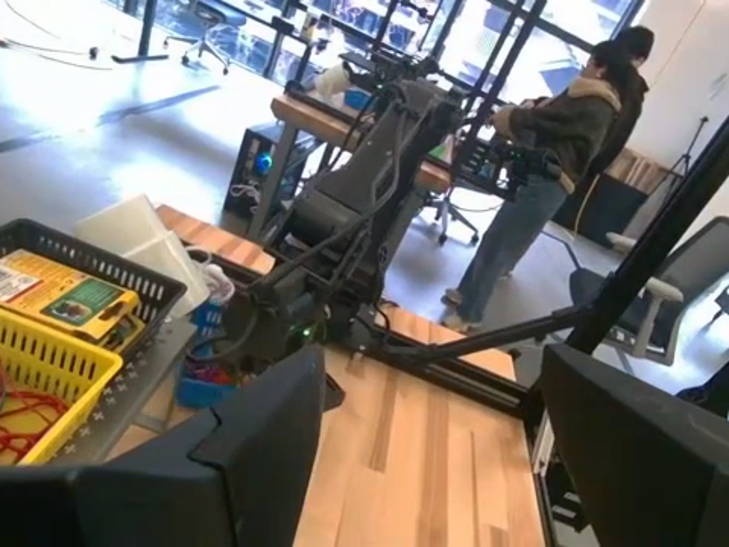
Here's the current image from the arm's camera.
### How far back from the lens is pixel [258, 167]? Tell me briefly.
Maybe 2.72 metres.

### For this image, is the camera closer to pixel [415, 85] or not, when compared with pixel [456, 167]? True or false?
true

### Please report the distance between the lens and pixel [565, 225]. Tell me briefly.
It's about 5.23 metres away.

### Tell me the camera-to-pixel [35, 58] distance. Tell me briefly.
Pixel [35, 58] sits about 3.57 metres away.

